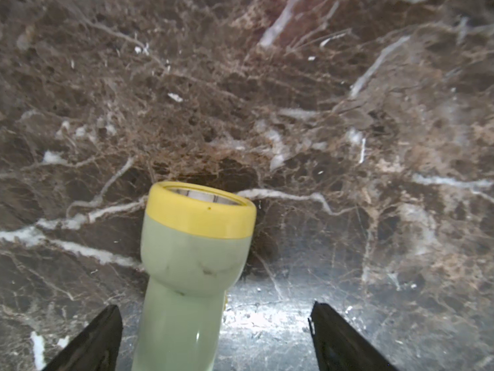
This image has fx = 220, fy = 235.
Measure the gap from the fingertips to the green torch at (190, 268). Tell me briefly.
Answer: The gap is 31 millimetres.
